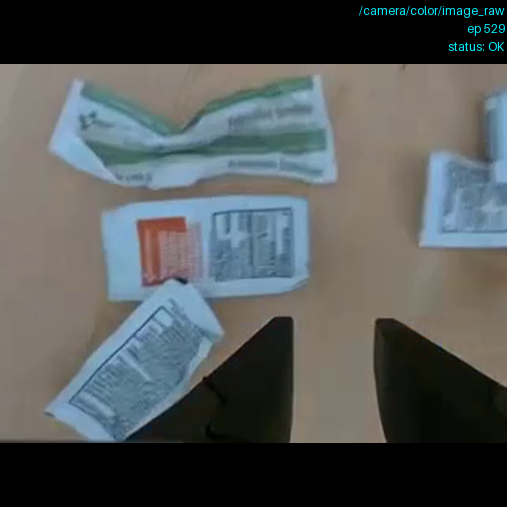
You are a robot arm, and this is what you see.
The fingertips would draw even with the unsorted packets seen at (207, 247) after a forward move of 45 millimetres.
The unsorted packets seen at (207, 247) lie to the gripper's left.
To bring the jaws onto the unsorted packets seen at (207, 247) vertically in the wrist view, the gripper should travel 6 millimetres up.
